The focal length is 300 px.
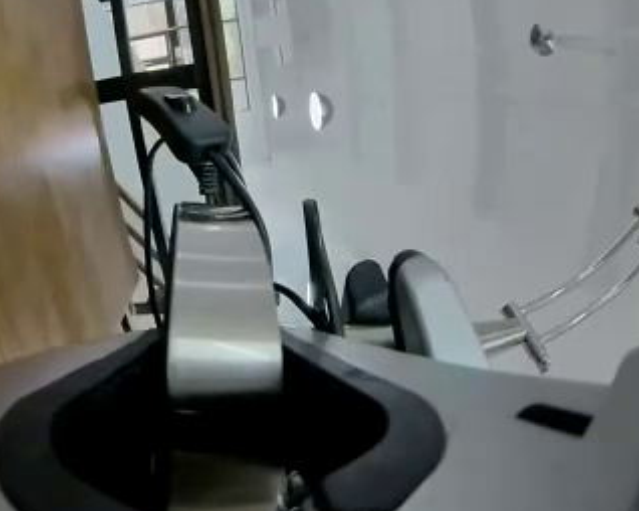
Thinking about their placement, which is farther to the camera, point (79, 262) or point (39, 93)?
point (79, 262)

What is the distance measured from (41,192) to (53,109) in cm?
13.9

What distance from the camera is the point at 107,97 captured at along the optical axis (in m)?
0.485

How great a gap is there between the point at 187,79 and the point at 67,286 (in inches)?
19.22

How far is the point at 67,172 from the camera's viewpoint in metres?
0.342

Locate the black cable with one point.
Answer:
[173,123]

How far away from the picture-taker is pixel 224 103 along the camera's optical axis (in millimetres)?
579

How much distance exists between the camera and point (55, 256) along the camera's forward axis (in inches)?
12.29

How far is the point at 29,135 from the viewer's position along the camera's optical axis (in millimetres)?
242

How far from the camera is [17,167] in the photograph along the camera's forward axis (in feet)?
0.735

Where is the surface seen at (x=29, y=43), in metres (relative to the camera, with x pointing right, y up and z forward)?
(-0.368, 0.273, 0.210)

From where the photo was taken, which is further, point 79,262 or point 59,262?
point 79,262

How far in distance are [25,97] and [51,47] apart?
0.426 ft

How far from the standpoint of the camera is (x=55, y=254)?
1.031 feet

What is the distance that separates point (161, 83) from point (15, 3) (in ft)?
1.191

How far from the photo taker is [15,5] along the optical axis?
0.163 m

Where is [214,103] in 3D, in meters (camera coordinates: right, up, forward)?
(-0.215, 0.327, 0.571)
